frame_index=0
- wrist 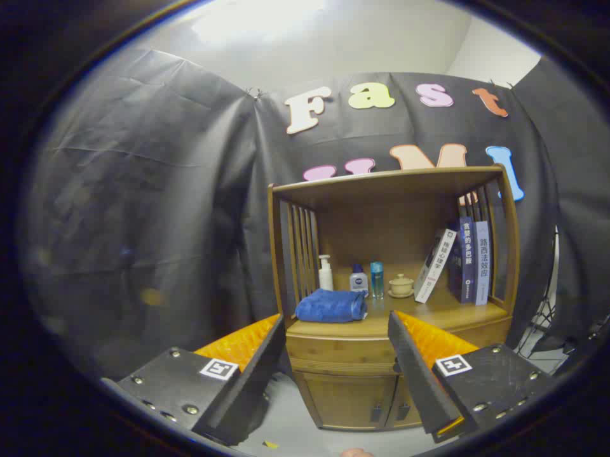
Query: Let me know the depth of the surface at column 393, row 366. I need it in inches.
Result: 13.1 inches
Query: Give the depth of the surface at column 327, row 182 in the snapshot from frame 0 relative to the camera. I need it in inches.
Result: 17.2 inches
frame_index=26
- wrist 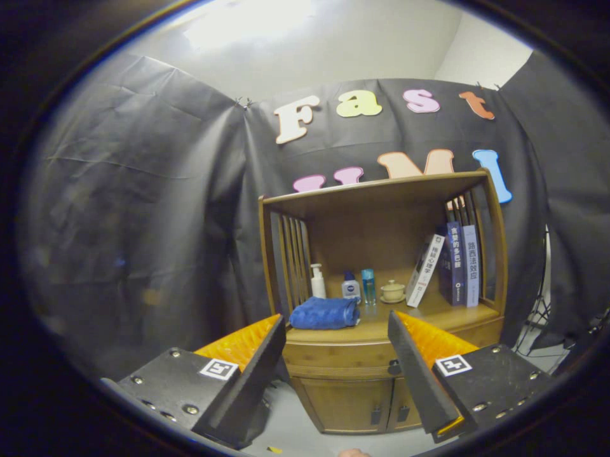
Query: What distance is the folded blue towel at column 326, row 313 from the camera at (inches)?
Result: 18.9 inches
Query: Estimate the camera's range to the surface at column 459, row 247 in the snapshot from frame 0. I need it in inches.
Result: 17.4 inches
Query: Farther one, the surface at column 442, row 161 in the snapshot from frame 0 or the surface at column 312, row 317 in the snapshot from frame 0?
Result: the surface at column 442, row 161 in the snapshot from frame 0
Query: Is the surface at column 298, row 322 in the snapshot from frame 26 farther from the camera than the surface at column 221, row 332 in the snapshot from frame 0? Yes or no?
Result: no
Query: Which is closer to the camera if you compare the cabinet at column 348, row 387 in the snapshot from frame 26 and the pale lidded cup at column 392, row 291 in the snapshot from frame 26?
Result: the cabinet
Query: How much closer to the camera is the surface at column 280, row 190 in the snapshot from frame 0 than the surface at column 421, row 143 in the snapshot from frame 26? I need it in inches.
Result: 11.4 inches
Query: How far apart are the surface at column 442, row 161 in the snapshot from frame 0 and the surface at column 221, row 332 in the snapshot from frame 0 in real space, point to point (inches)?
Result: 47.3 inches
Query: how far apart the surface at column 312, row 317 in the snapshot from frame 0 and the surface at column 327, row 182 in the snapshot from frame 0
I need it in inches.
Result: 14.7 inches
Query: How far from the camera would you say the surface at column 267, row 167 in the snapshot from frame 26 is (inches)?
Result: 38.4 inches
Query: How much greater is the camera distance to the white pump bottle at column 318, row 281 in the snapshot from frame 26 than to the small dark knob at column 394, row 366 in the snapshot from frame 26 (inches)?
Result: 14.6 inches
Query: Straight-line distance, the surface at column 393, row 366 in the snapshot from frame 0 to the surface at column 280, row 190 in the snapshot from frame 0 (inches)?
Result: 21.0 inches
